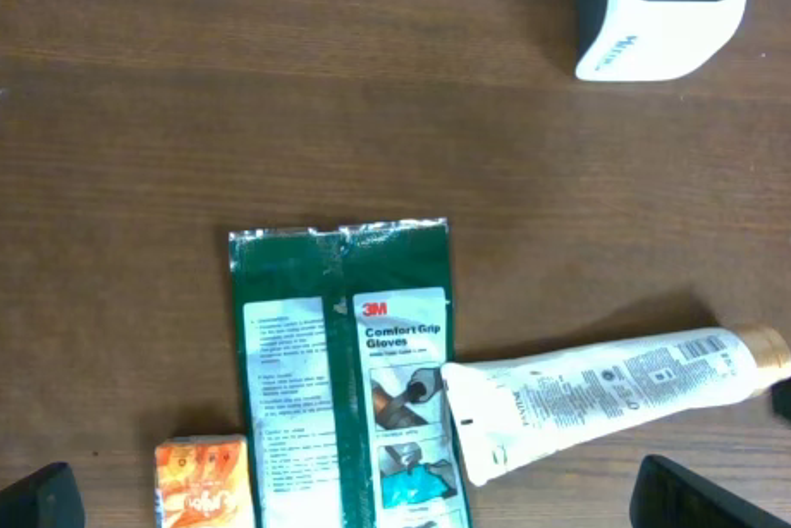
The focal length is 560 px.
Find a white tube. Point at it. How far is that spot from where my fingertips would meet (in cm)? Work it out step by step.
Where the fingertips would meet: at (355, 491), depth ≈ 9.5 cm
White tube: at (540, 403), depth ≈ 35.0 cm
Ahead = object depth − fingertip depth = 35.0 − 9.5 = 25.5 cm
Right of the fingertips ≈ 11.3 cm
Down from the fingertips ≈ 3.5 cm
Total distance = √(ahead² + right² + down²) = √(25.5² + 11.3² + 3.5²) = 28.1 cm
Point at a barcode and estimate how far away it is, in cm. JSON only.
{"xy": [700, 346], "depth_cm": 35.4}
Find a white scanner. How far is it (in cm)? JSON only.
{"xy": [656, 26], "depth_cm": 33.7}
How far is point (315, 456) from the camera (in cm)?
34.4
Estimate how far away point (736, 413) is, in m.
0.392
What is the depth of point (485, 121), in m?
0.383
